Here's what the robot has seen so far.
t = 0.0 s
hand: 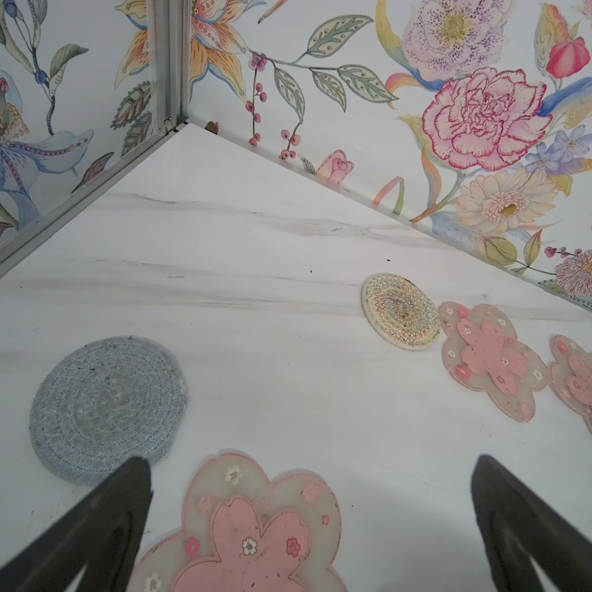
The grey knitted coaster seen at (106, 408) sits 0.23 m from the gripper's fingertips.
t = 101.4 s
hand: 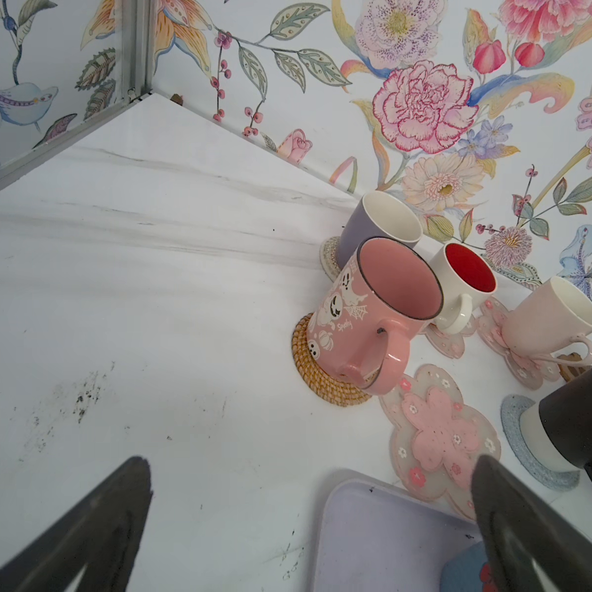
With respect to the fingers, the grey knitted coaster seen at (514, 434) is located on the right.
